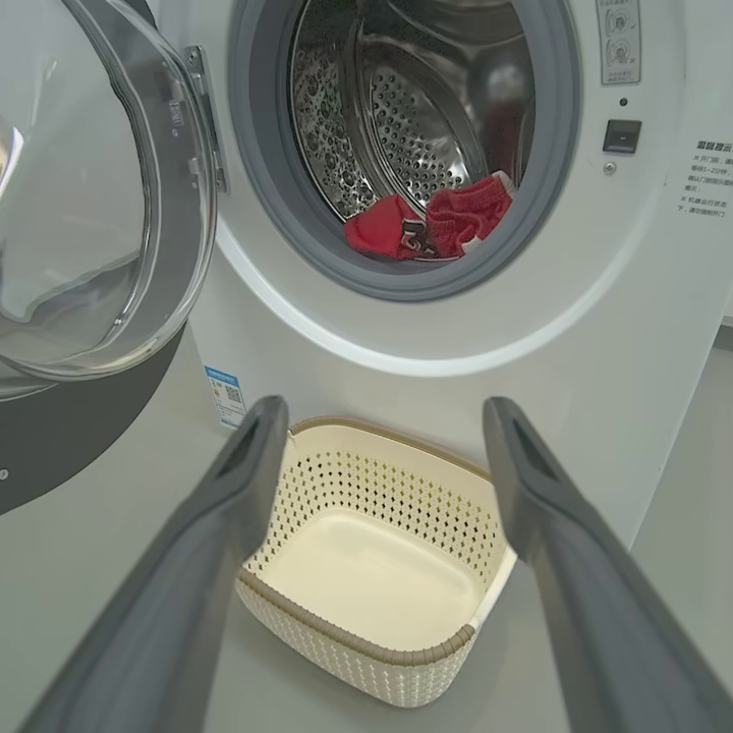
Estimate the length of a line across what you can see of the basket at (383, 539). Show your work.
True size: about 22.4 cm
Endpoints: (324, 669), (426, 445)
Apparent size = sqrt((426 - 324)^2 + (669 - 445)^2) = 246 px
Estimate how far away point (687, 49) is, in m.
0.271
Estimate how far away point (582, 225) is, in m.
0.361
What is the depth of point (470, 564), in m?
0.525
